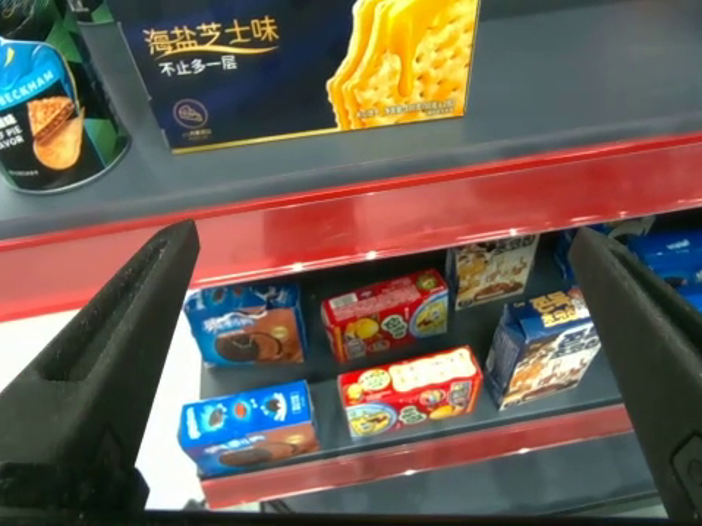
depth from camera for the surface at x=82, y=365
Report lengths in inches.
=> 3.2 in
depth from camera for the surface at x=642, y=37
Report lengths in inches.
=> 12.2 in
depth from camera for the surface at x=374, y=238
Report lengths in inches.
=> 9.7 in
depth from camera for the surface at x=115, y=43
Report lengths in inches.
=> 13.0 in
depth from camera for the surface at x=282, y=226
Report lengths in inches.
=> 9.2 in
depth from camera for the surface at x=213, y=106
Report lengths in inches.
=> 9.2 in
